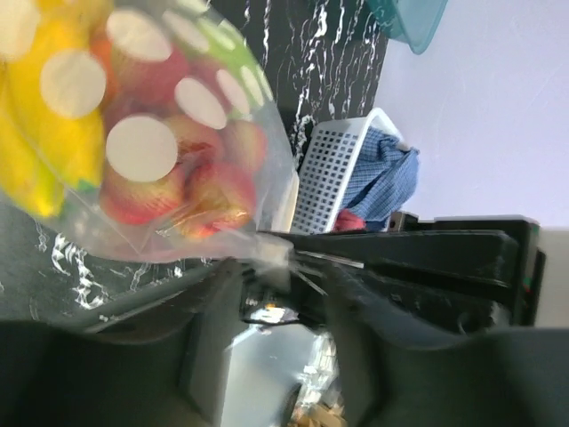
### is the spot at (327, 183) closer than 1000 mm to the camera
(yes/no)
yes

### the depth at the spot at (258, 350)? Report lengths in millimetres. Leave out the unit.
674

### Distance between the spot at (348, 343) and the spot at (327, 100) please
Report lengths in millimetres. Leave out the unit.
545

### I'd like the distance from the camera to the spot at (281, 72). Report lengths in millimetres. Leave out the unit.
469

